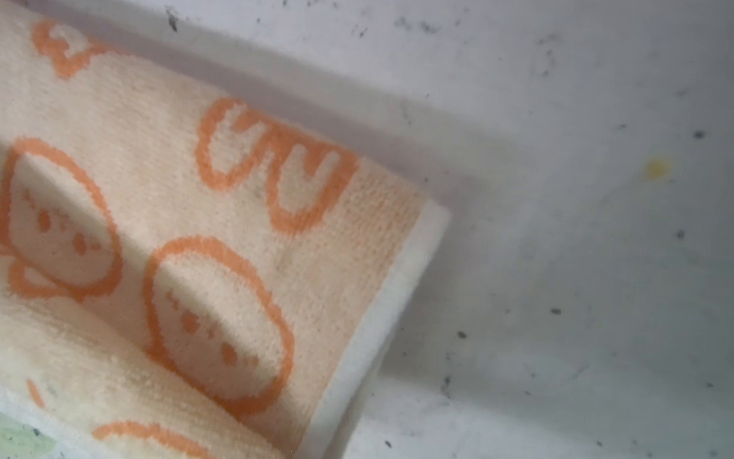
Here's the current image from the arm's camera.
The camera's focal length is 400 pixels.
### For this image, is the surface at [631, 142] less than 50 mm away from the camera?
no

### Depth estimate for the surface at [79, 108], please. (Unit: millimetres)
93 mm

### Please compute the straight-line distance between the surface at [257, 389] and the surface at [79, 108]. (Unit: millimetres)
83 mm

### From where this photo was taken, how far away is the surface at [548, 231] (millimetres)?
111 mm

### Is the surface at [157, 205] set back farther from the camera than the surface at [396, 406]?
no

